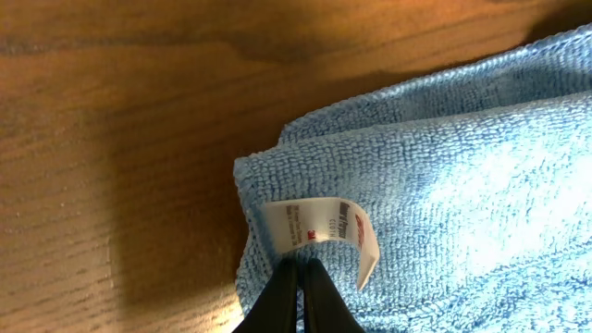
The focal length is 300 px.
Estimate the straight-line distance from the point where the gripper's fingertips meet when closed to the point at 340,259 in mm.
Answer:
15

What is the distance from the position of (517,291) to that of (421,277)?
1.65 inches

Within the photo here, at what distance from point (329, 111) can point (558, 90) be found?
93 millimetres

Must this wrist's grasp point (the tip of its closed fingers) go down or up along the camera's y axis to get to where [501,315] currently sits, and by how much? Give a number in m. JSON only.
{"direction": "down", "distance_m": 0.021}

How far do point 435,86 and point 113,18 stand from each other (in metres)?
0.10

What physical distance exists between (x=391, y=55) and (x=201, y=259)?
0.302 ft

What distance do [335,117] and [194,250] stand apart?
0.202ft

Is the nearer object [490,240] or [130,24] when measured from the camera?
[130,24]

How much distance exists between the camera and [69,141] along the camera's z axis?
0.274 feet

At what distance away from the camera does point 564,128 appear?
0.337 ft

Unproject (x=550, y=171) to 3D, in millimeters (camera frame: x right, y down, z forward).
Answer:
(90, 2, 106)

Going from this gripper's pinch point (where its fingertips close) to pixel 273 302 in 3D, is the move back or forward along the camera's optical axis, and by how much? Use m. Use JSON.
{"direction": "back", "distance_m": 0.030}

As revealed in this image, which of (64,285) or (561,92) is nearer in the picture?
(64,285)

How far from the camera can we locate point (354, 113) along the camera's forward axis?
9.9 cm

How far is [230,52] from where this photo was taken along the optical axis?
9.1cm

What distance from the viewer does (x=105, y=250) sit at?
0.290 feet

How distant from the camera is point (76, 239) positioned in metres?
0.09

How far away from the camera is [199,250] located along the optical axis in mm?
95

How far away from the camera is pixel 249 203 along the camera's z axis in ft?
0.29

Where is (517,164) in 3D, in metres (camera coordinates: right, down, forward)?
(0.076, -0.001, 0.103)

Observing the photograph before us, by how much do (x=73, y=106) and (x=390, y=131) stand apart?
0.304ft

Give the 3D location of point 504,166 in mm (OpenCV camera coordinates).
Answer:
(71, 0, 102)

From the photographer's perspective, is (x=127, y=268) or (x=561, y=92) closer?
(x=127, y=268)

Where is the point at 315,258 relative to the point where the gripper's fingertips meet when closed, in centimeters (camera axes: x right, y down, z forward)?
(0.6, -0.5, -0.2)

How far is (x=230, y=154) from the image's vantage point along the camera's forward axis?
3.70 inches
